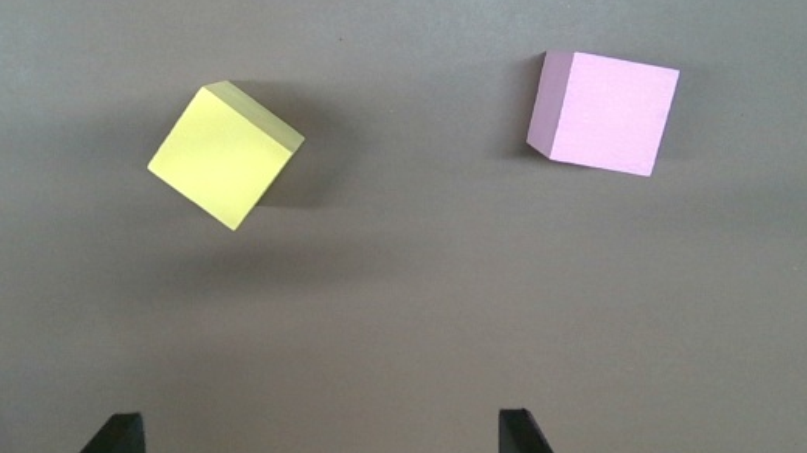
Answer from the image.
The yellow block at pixel (225, 155) appears at a camera distance of 344 millimetres.
From the image, the width of the loose pink block at pixel (606, 114) is estimated at 79 millimetres.
From the loose pink block at pixel (606, 114) to the yellow block at pixel (225, 155) it is 214 millimetres.
From the lens, the loose pink block at pixel (606, 114) is about 329 millimetres away.
